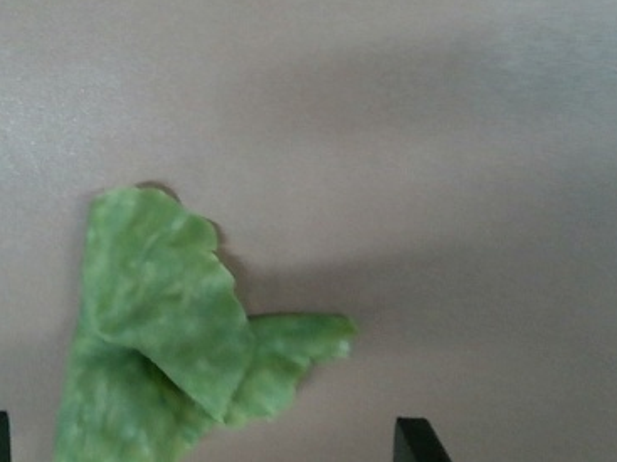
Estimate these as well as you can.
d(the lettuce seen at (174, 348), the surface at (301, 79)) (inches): 4
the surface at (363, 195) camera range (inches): 10
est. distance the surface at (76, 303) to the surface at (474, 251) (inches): 6
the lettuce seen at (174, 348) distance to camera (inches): 10
